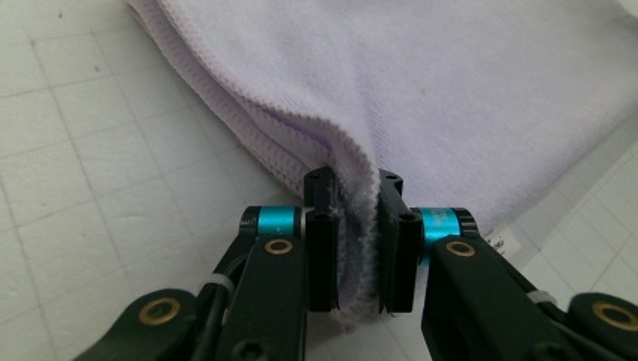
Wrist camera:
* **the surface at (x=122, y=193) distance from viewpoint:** 4 in
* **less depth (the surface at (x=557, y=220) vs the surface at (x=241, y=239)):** The surface at (x=241, y=239)
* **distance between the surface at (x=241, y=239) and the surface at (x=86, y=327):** 2 in
